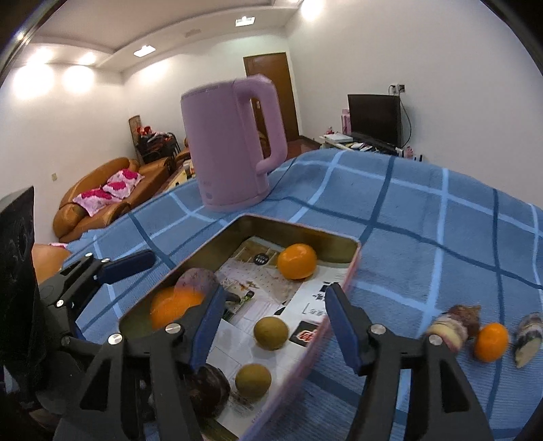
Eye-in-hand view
The camera sees the brown fruit at (270, 332) at a depth of 14.9 centimetres.
The brown fruit at (270, 332) lies at a distance from the spot at (302, 155) of about 37.3 centimetres.
The spot at (302, 155) is more remote from the camera than the spot at (319, 345) by 28.8 centimetres.
The depth of the spot at (348, 307) is 9.1 centimetres.
Along the camera's viewing axis, the spot at (243, 271) is 24.0 centimetres out.
Relative to the camera, the spot at (436, 126) sits at a depth of 100.6 centimetres.
